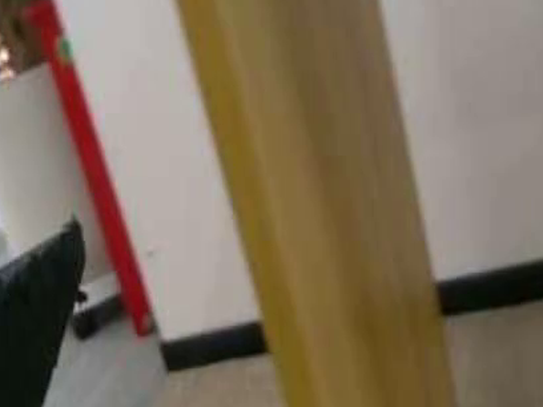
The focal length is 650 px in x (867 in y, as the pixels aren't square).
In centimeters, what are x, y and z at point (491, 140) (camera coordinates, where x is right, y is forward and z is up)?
(32.0, 92.2, 6.8)

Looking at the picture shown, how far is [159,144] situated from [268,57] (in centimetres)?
77.9

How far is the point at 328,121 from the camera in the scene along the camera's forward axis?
1.310ft

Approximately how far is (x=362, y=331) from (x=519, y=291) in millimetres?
636

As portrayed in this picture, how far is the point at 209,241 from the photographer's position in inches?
43.51

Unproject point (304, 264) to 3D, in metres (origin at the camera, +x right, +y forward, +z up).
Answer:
(0.017, 0.334, -0.024)

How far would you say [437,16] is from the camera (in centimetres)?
89.9

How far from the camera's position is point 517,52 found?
87.9 centimetres

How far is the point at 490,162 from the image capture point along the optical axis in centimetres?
93.2

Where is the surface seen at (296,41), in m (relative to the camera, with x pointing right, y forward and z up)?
(0.014, 0.366, 0.068)

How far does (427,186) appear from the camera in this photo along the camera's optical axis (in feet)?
3.186

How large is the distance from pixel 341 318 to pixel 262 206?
0.319 feet

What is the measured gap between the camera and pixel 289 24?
1.180 ft

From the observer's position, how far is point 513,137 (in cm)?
91.2

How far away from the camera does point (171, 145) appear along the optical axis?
107.6cm
